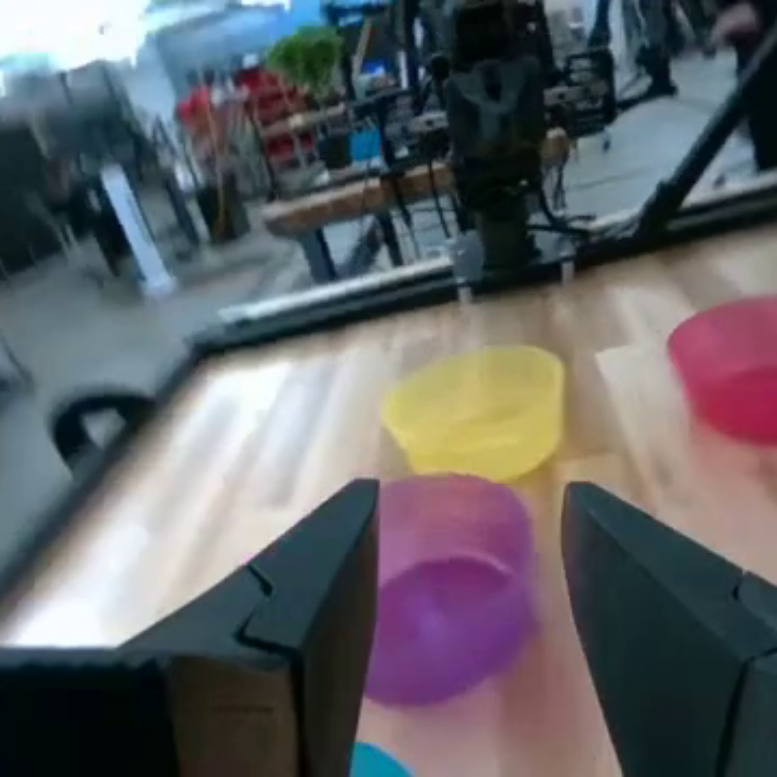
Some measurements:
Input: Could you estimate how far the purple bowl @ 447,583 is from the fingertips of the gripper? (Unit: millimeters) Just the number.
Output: 259
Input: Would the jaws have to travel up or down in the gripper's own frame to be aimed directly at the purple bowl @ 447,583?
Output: down
